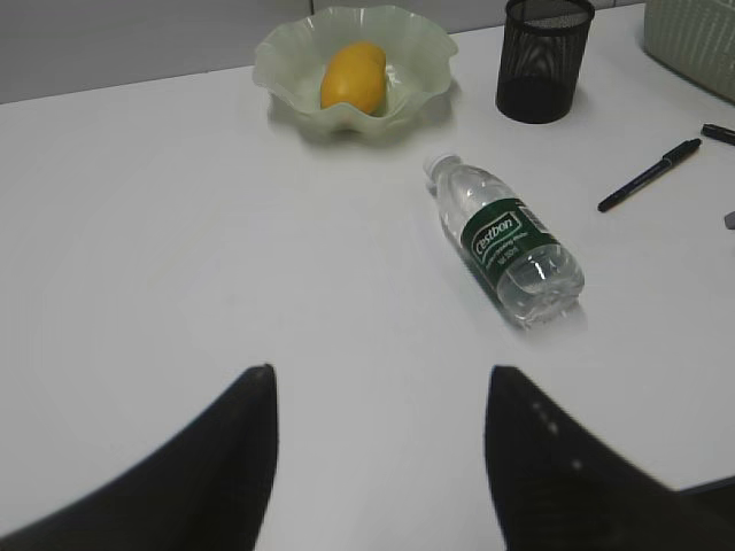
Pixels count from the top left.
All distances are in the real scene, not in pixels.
Prompt: Any idea how far the point at (675,142) is from the point at (361,481)? No need to be exact.
Response: Roughly 0.44 m.

Prompt: Which of the two, the point at (361,481) or the point at (675,142), is further from the camera?
Response: The point at (675,142) is the more distant one.

Prompt: Which has the larger distance to the camera, the point at (215,285) or the point at (239,133)?
Response: I'd go with the point at (239,133).

Prompt: Looking at this photo, is the point at (730,414) or the point at (5,219) farther from where the picture was taken?
Response: The point at (5,219) is further away.

Prompt: Could you estimate how far the point at (528,148) is from the camera? No need to be exact.
Response: It's roughly 0.55 m from the lens.

Prompt: Please determine how far apart the point at (215,285) and the point at (5,219) are. No need to be exact.
Response: I'd say 0.23 m.

Prompt: what's the real distance the point at (730,414) to the point at (528,148)
No need to be exact.
Response: Somewhere around 0.29 m.

